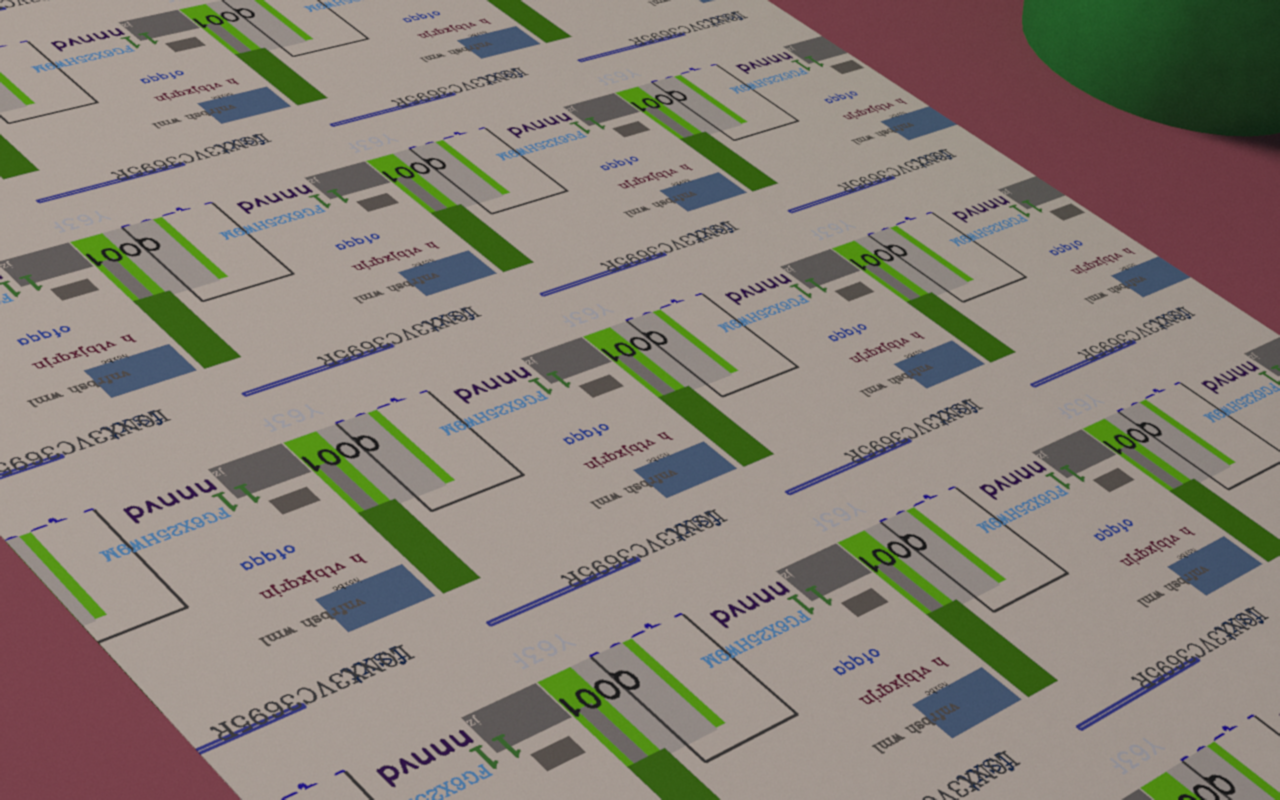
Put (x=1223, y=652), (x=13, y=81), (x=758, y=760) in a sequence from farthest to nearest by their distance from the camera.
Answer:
(x=13, y=81) → (x=1223, y=652) → (x=758, y=760)

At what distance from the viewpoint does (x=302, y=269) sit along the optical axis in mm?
375

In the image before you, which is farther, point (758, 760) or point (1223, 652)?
point (1223, 652)

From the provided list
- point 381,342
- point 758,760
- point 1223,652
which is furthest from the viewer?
point 381,342

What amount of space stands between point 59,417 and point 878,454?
4.70 inches

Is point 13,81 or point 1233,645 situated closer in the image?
point 1233,645

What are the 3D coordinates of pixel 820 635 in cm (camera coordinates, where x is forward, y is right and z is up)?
(32.8, 2.4, -3.2)

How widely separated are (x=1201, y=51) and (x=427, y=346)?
0.574 ft

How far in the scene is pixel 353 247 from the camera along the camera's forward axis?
0.383 meters

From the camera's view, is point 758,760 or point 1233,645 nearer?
point 758,760

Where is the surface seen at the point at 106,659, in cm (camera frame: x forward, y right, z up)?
(29.9, -6.6, -3.2)

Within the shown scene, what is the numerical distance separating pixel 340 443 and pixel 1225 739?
12.8 centimetres

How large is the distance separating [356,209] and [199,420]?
6.4 cm

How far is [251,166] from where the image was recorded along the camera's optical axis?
0.397 m

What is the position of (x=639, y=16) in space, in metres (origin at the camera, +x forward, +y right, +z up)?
(0.466, 0.000, 0.073)

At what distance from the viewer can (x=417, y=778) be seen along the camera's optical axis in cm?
29.3

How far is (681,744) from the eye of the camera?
0.306m

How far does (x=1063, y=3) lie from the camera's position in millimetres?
470

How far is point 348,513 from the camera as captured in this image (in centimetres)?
33.0

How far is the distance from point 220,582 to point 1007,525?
0.380 ft

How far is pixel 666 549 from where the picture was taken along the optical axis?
0.337 metres

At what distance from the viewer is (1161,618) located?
345mm

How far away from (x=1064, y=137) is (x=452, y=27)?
0.117 m
